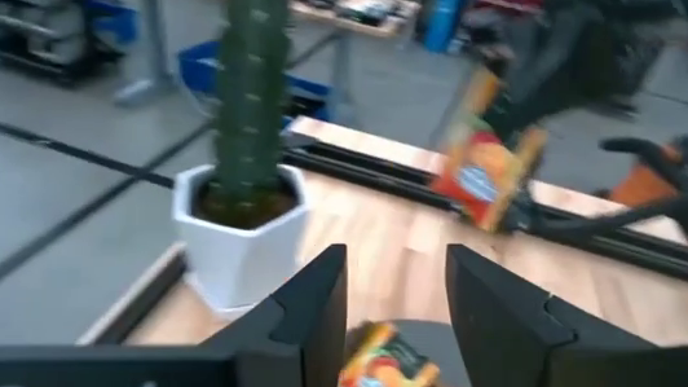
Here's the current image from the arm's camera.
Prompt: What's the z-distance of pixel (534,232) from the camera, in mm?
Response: It's 668 mm away.

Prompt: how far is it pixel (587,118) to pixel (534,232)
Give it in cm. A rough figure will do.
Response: Best guess: 325 cm.

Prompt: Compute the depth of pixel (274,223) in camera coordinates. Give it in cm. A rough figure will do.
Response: Around 40 cm.

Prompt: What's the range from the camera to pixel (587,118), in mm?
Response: 3355 mm from the camera.

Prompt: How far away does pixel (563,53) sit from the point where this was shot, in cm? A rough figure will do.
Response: It's about 24 cm away.

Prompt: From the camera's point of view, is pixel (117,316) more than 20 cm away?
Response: yes

